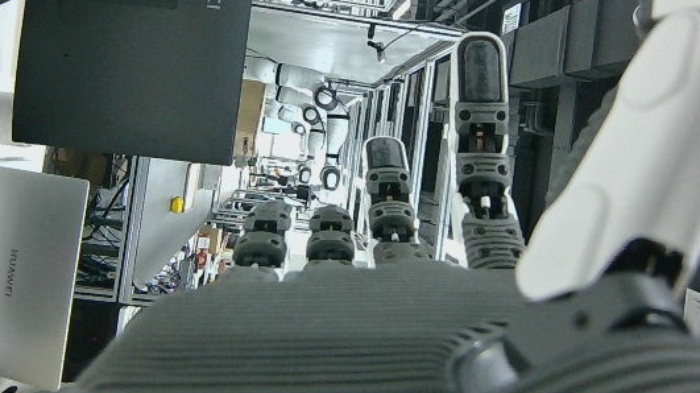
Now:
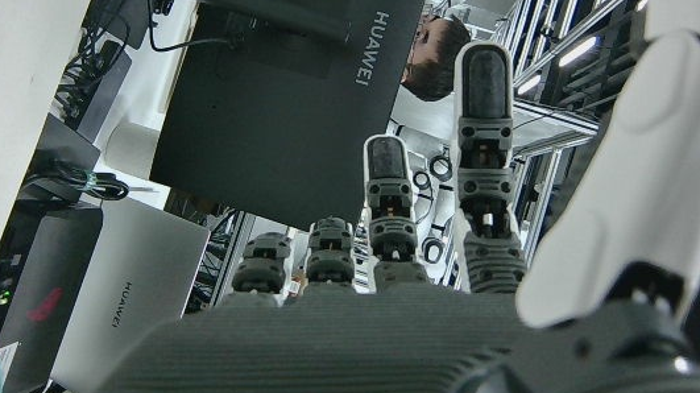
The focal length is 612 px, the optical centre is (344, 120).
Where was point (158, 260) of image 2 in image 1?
[41, 220]
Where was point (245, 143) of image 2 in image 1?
[106, 85]
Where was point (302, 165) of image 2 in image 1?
[168, 97]
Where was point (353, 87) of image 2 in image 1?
[206, 13]
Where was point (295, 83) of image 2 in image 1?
[147, 18]
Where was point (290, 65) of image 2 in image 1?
[138, 0]
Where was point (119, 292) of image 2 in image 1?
[5, 260]
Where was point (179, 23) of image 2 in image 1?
out of view
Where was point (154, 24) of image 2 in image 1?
out of view
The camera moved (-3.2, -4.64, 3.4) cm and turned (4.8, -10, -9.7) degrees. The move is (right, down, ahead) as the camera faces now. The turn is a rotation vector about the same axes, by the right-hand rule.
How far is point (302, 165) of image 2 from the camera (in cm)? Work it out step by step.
Same point in image 1: (168, 97)
Lens distortion: small
Without the rotation = (168, 97) rotated by (-4.8, 10, 9.7) degrees = (281, 129)
Shift in y = 129 - 165 = -36 px
Pixels from centre = 129 - 120 = 9 px
Depth = (focal length * move down - pixels from centre * move ahead) / shift = (612 * (-4.64) - 9 * 3.4) / (-36) = (-2839.68 - 30.6) / (-36) = -2870.28 / (-36) = 79.7 cm
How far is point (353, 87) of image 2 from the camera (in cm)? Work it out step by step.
Same point in image 1: (206, 13)
Lens distortion: small
Without the rotation = (206, 13) rotated by (-4.8, 10, 9.7) degrees = (331, 55)
Shift in y = 55 - 87 = -32 px
Pixels from centre = 55 - 120 = -65 px
Depth = (focal length * move down - pixels from centre * move ahead) / shift = (612 * (-4.64) - (-65) * 3.4) / (-32) = (-2839.68 - (-221)) / (-32) = -2618.68 / (-32) = 81.8 cm
